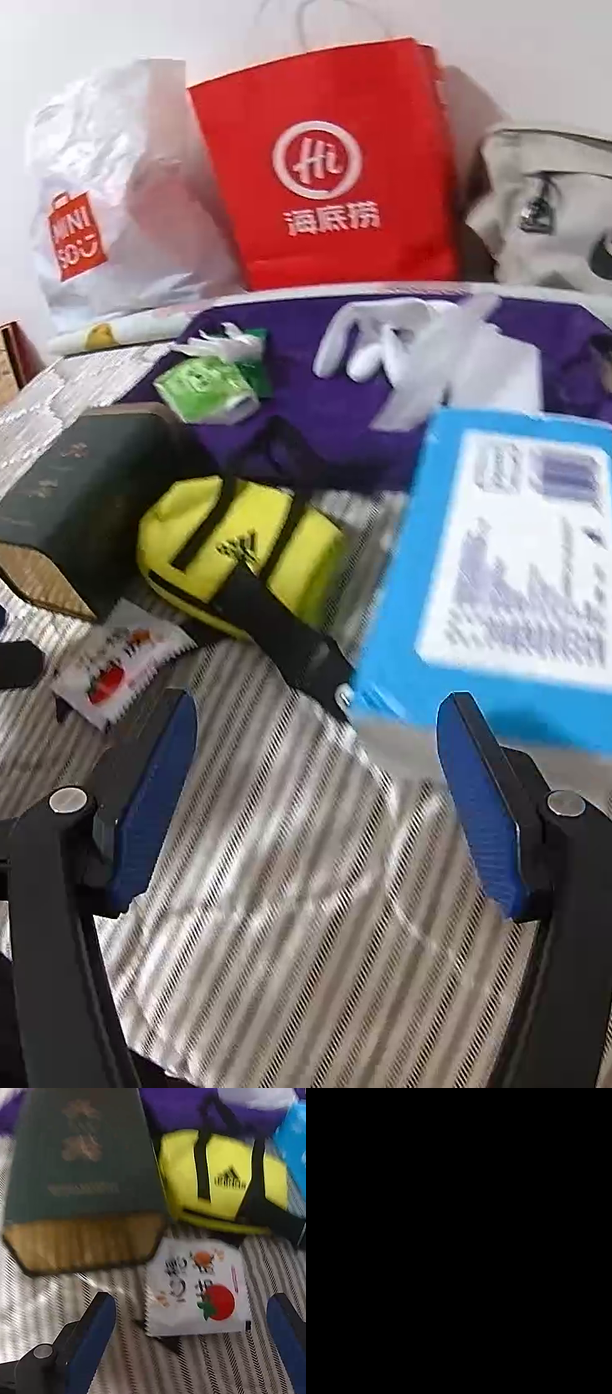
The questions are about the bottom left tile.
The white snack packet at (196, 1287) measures 0.06 metres across.
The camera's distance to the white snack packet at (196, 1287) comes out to 0.16 metres.
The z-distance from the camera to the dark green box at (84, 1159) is 0.12 metres.
